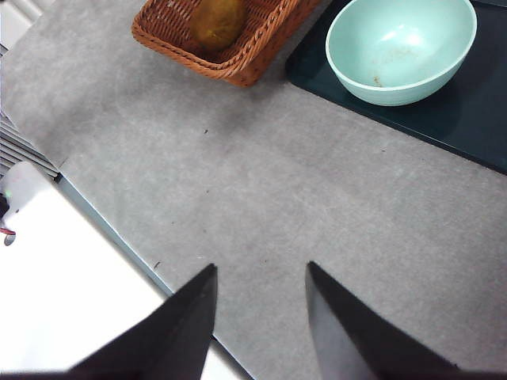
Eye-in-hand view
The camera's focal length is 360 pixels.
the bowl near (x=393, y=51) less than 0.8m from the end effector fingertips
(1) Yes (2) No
(1)

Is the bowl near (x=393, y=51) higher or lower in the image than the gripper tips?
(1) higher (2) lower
(1)

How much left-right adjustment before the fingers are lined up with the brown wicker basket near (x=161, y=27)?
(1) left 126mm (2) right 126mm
(1)

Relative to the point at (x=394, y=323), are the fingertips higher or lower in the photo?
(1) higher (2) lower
(1)

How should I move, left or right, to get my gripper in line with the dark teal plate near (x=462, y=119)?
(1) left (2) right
(2)

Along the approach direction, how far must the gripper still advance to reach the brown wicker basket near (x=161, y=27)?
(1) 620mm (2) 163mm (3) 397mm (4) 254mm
(3)

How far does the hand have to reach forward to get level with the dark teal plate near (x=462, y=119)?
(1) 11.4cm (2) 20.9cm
(2)

